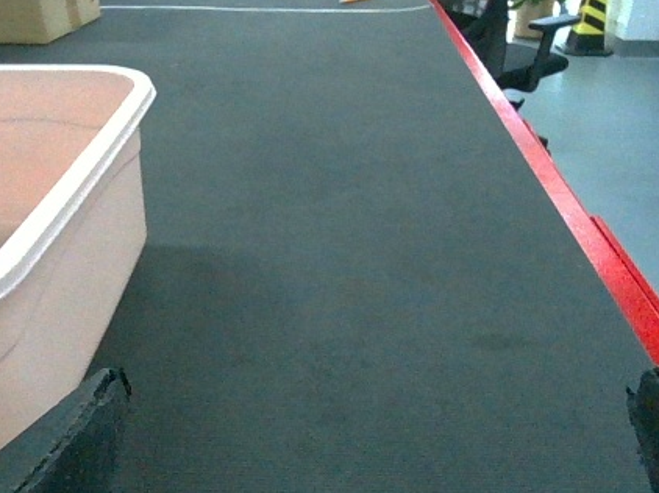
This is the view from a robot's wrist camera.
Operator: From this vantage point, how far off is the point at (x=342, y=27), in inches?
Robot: 51.3 inches
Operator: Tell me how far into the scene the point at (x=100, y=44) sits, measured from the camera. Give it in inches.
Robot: 45.9 inches
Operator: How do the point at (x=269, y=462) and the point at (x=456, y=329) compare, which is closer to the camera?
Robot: the point at (x=269, y=462)
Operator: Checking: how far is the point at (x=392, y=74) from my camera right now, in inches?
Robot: 40.1 inches
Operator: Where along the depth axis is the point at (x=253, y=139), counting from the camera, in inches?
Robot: 30.6 inches
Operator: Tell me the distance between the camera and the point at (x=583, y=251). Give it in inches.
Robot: 21.8 inches
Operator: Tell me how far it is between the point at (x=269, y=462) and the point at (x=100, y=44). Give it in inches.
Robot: 40.7 inches
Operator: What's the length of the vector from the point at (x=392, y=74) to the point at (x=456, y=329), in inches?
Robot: 25.9 inches
